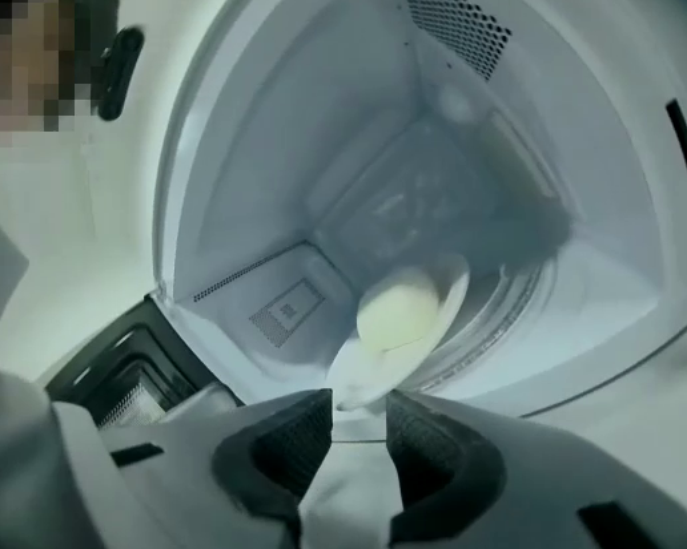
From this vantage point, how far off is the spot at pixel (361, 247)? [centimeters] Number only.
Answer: 35.8
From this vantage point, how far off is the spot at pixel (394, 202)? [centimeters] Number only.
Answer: 30.3
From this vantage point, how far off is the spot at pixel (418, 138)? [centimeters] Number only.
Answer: 24.5
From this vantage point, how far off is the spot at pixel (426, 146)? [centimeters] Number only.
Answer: 24.7
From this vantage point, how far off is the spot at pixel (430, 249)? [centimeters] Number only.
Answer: 30.6
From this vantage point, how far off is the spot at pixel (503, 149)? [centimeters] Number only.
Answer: 10.5
